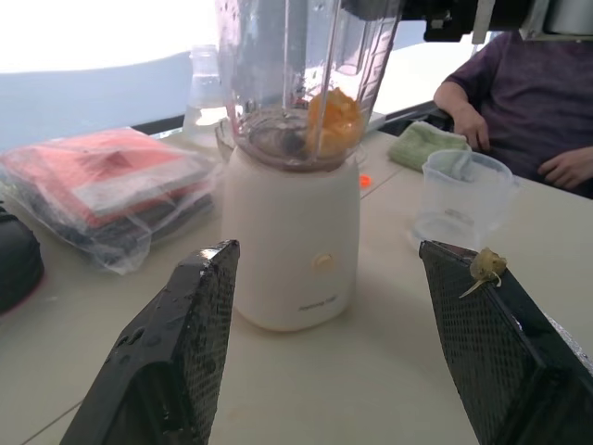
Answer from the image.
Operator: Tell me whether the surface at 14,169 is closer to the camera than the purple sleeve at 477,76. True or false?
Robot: true
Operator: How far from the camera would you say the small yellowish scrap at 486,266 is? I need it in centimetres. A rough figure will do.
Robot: 7 centimetres, roughly.
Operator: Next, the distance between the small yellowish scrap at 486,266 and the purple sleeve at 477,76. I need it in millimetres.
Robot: Around 1179 millimetres, point to point.
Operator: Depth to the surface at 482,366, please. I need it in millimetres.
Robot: Maybe 71 millimetres.
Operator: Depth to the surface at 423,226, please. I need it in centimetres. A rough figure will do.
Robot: Somewhere near 47 centimetres.
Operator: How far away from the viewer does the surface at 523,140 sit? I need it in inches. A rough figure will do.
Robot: Roughly 38 inches.
